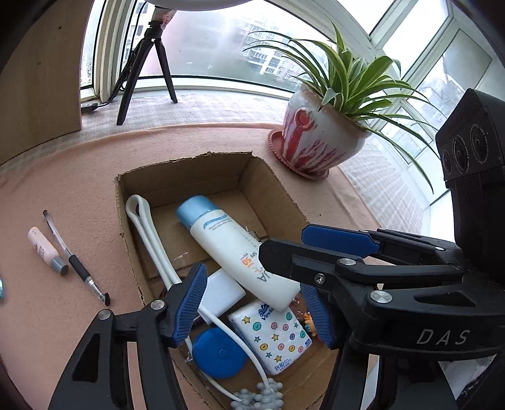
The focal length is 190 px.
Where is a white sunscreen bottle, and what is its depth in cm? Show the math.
Pixel: (227, 243)
Edges: (222, 268), (251, 235)
Size in the image = √((251 − 222)² + (268 − 235)²) = 44 px
True size ≈ 4.2 cm
Depth = focal length × true size / size in the image = 190 × 4.2 / 44 = 18.1 cm
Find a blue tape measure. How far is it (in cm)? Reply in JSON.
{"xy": [221, 353], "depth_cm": 13.4}
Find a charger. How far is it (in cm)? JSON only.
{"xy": [221, 293], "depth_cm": 16.0}
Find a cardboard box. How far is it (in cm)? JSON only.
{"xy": [196, 177], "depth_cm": 21.0}
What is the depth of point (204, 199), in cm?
20.4
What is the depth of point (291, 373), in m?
0.160
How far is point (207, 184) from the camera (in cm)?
23.2
